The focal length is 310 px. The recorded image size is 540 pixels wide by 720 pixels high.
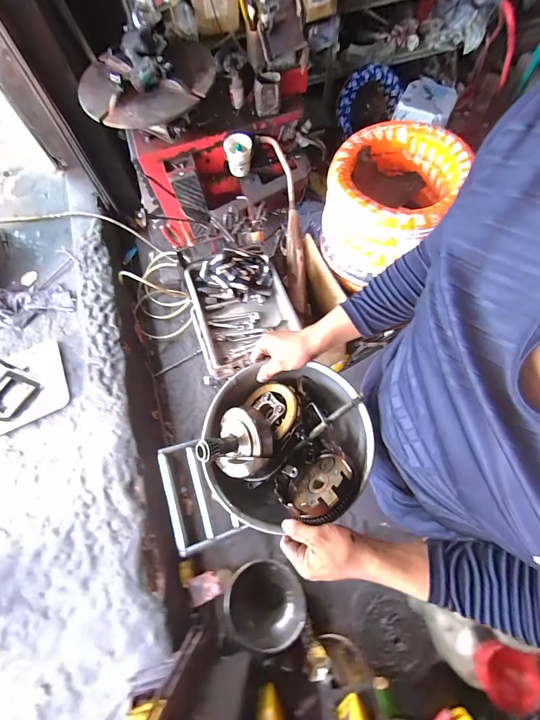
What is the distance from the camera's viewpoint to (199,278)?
1281 millimetres

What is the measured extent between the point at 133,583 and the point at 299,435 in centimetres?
106.9

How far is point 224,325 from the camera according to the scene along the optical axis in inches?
47.82

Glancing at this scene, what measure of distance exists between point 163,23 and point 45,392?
1.80m

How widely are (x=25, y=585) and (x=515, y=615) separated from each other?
1541 millimetres

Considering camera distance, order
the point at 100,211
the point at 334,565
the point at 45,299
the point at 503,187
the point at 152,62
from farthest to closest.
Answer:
the point at 100,211
the point at 45,299
the point at 152,62
the point at 334,565
the point at 503,187

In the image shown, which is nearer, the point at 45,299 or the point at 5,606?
the point at 5,606

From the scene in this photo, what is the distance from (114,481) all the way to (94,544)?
229mm

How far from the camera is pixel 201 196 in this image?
1.46 meters

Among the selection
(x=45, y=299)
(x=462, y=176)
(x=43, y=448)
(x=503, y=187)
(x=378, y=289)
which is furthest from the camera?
(x=45, y=299)

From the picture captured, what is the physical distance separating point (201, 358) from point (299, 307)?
1.855 feet

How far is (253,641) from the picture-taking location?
3.590 ft

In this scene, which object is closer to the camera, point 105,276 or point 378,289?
point 378,289

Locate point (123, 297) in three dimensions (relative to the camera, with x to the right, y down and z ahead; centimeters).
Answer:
(-80.4, -34.2, 170.0)

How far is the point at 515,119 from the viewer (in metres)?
0.21

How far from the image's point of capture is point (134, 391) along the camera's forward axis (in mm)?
1487

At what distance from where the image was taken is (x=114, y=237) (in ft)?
5.80

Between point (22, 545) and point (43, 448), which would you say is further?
point (43, 448)

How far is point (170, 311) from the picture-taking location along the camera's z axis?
167.3 centimetres

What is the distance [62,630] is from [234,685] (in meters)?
0.63

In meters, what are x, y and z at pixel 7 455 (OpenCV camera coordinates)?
(-1.131, 0.409, 1.331)

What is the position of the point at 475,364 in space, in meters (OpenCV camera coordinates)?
(0.151, 0.003, 0.228)

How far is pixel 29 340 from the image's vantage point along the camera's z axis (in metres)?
1.50
